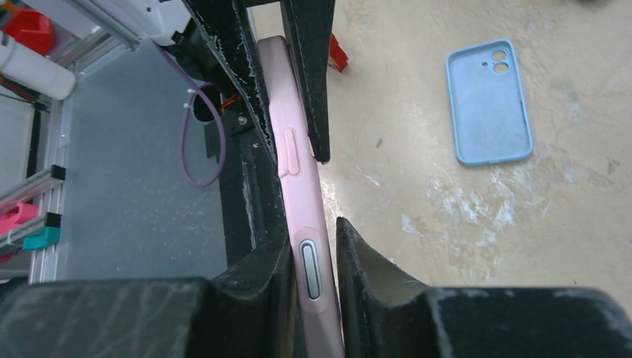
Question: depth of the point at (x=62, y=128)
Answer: 75 centimetres

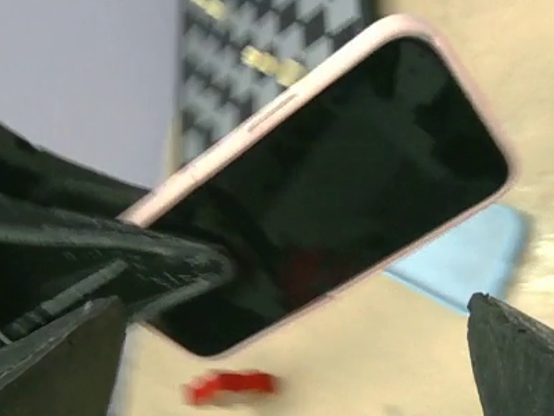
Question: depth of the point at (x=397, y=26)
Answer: 17 centimetres

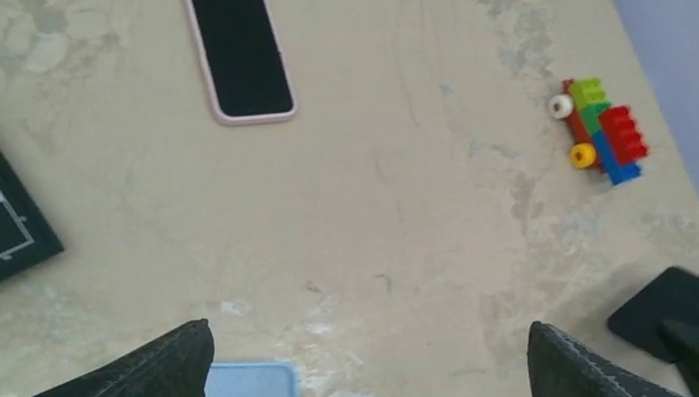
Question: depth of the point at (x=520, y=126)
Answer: 63 centimetres

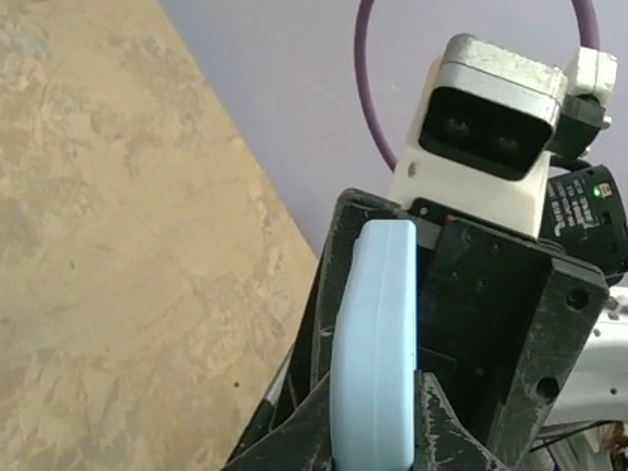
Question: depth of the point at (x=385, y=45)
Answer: 69 centimetres

